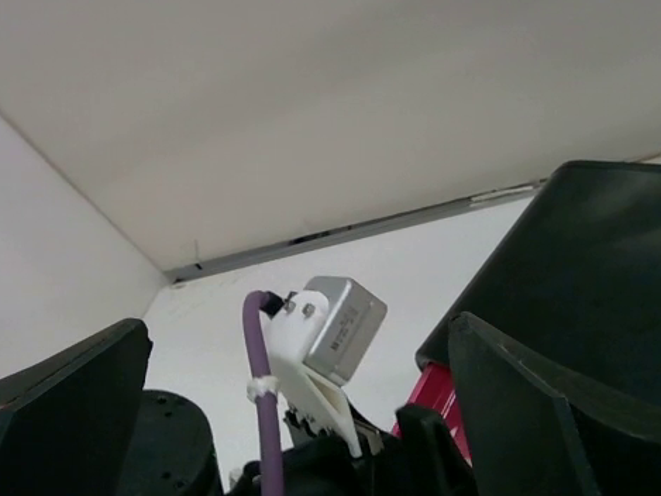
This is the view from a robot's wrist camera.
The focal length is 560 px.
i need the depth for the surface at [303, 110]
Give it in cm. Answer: 74.5 centimeters.
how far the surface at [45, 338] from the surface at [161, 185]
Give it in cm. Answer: 30.2 centimeters.
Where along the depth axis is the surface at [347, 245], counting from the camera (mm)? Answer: 827 millimeters.
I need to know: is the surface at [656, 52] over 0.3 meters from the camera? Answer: Yes.
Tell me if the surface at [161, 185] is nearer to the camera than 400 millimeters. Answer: No.
